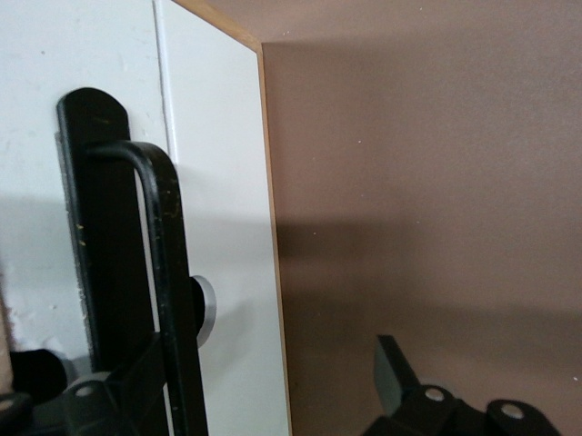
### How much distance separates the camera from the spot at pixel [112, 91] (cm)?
14.3

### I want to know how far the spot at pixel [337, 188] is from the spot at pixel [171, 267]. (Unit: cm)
16.3

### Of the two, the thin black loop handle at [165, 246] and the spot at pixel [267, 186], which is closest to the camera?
thin black loop handle at [165, 246]

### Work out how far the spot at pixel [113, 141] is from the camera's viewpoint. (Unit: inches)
5.1

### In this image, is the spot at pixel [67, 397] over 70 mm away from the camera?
yes

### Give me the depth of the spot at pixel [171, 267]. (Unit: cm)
12.7

